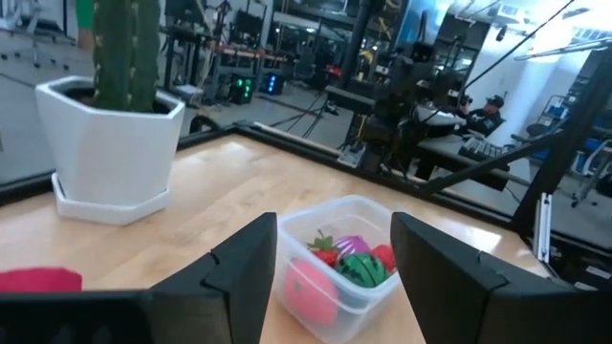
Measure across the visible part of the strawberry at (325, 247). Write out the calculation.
Real span ≈ 3.3 cm
Edges: (314, 239), (337, 257)
Apparent span = √((337 − 314)² + (257 − 239)²) = 29 px
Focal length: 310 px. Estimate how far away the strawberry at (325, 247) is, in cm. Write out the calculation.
Distance from the camera = focal length × real span ÷ apparent span = 310 × 3.3 ÷ 29 = 35.3 cm
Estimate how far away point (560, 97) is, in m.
3.193
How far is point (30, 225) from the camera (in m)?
0.326
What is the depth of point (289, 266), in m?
0.292
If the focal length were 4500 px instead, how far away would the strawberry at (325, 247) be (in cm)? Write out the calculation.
Distance from the camera = focal length × real span ÷ apparent span = 4500 × 3.3 ÷ 29 = 512.1 cm
